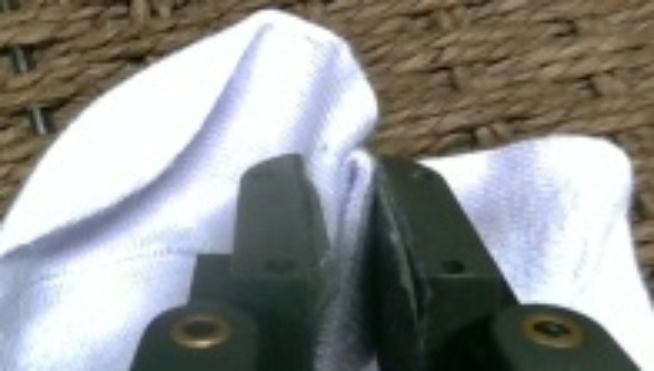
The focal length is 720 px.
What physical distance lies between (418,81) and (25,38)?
6.9 cm

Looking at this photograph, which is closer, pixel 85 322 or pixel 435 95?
pixel 85 322

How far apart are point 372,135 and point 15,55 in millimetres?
61

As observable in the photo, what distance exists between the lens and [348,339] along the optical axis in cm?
9.7

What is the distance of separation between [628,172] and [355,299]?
5.7 cm

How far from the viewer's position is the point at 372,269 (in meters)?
0.098

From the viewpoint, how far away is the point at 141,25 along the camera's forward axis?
0.398 feet

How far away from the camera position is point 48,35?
11.8cm

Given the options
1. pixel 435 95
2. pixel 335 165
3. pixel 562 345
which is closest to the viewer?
pixel 562 345

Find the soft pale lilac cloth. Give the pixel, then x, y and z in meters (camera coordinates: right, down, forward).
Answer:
(141, 255), at (-0.024, 0.009, 0.093)

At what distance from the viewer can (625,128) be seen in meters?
0.136

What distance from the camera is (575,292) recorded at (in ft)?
0.345

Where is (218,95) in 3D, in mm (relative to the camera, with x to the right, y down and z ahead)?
(-15, -13, 101)

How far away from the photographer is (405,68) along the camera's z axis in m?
0.130

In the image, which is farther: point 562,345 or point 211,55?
point 211,55

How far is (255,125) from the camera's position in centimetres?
10.1

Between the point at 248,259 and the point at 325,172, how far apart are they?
0.026 meters

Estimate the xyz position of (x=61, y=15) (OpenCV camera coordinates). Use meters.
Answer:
(-0.045, -0.029, 0.119)
